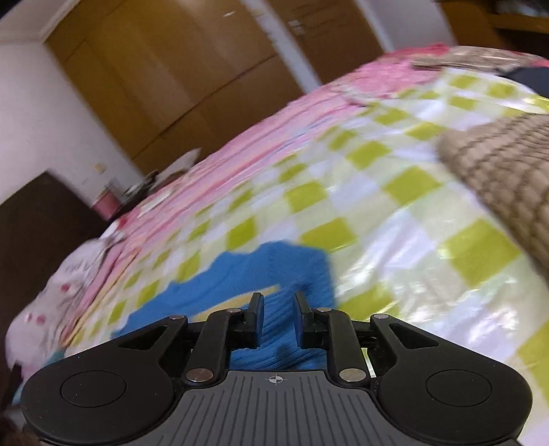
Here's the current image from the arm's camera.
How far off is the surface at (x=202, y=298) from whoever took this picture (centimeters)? 29.9 cm or so.
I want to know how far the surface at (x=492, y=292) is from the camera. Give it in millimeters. Looks like 130 mm.
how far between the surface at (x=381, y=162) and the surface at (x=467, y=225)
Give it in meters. My estimate is 0.158 m.
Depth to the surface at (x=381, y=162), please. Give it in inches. I'd say 12.3 in.
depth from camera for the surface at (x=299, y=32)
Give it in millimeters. Estimated at 2140 mm.
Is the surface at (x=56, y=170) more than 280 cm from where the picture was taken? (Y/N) N
